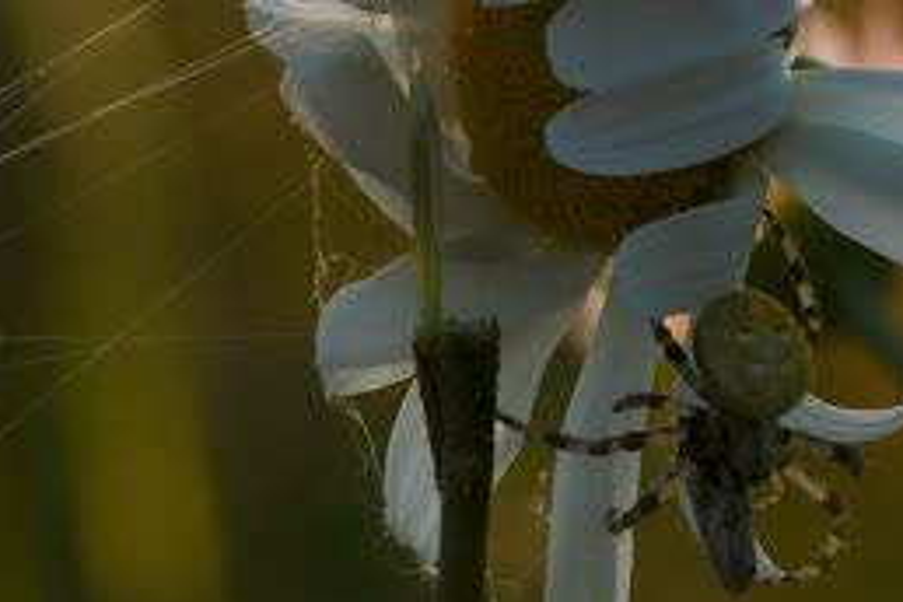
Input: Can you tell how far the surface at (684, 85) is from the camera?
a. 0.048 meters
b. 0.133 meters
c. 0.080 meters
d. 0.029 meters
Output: b
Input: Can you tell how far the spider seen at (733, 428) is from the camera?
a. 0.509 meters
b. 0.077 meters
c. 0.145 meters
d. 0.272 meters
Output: c
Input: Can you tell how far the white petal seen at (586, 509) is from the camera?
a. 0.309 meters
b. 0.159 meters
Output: b
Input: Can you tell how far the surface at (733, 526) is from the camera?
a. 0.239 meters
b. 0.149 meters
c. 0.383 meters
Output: b
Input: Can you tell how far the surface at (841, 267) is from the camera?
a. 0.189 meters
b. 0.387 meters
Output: a
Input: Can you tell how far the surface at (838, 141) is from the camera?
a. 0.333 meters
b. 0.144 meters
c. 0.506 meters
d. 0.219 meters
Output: b
